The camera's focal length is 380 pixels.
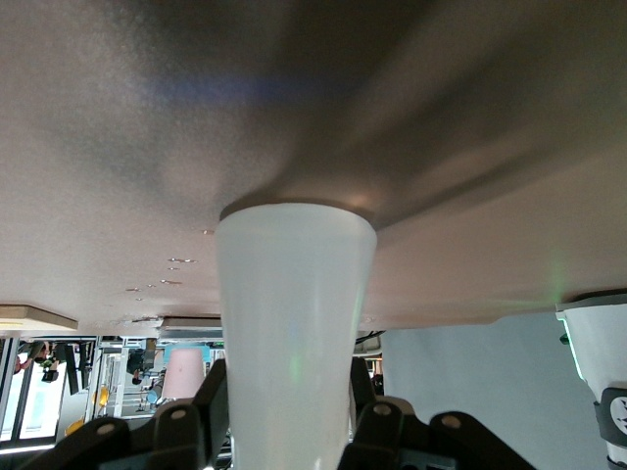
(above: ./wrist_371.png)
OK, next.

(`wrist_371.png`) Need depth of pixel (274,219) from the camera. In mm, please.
About 136 millimeters
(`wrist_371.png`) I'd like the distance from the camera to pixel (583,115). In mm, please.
About 87 millimeters
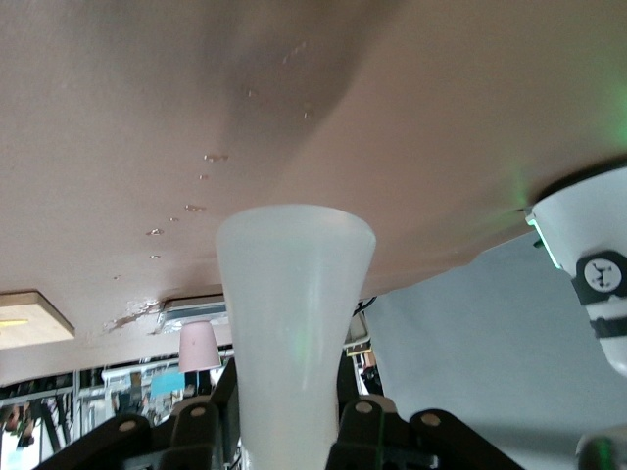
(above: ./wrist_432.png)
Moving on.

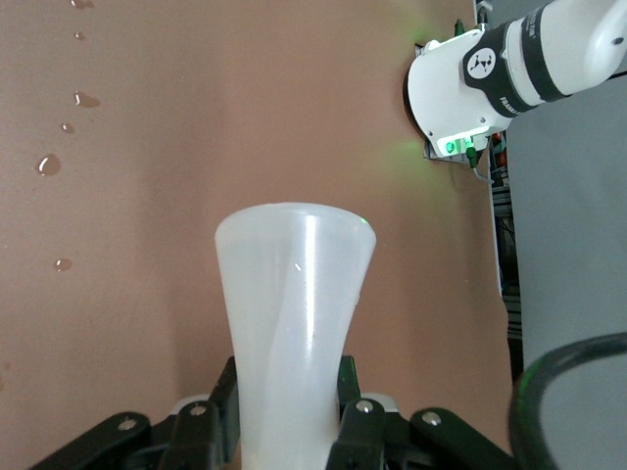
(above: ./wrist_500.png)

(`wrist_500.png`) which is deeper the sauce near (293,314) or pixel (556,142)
Pixel (556,142)
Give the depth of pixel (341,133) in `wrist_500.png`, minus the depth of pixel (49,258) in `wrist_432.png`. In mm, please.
107 millimeters
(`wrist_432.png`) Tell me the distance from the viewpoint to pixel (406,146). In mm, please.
About 305 millimeters
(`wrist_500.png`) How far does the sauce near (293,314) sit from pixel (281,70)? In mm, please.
About 363 millimeters
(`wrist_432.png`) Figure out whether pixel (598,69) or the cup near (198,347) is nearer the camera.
Pixel (598,69)
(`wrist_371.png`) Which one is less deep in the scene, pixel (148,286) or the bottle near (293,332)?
The bottle near (293,332)
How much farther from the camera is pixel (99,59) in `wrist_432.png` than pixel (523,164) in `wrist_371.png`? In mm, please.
59 millimeters
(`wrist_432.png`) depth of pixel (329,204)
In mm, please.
About 391 millimeters
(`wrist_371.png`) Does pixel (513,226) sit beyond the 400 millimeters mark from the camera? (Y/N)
N
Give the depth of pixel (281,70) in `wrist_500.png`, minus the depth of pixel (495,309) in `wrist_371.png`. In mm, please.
-170 millimeters
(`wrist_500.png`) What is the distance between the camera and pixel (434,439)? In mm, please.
About 99 millimeters
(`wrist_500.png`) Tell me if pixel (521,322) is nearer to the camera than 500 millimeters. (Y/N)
N
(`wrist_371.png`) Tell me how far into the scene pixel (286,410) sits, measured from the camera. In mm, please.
About 129 millimeters
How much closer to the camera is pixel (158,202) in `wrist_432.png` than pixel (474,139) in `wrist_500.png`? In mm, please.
258 millimeters
